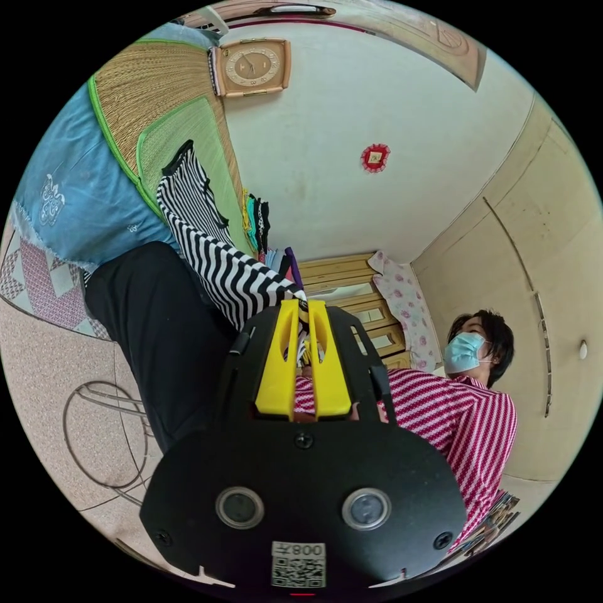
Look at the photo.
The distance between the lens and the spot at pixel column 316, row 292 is 268.9cm.
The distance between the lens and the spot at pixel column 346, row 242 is 265.1cm.
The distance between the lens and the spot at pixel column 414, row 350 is 236.1cm.
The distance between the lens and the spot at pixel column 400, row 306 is 261.3cm.
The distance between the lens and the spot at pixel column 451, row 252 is 261.4cm.
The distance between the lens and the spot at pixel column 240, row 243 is 118.5cm.
